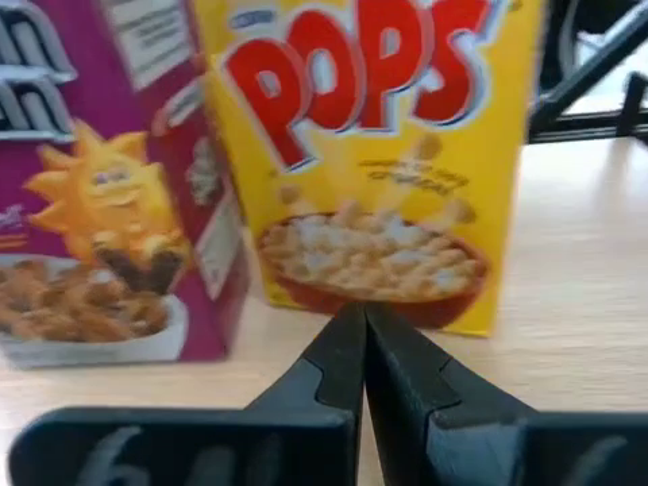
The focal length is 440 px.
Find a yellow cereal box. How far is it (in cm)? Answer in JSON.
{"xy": [367, 89], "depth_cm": 9.6}
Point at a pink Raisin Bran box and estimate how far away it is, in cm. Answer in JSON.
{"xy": [64, 203], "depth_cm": 10.3}
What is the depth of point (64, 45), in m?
0.083
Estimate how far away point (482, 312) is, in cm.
12.3
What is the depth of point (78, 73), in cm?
8.6
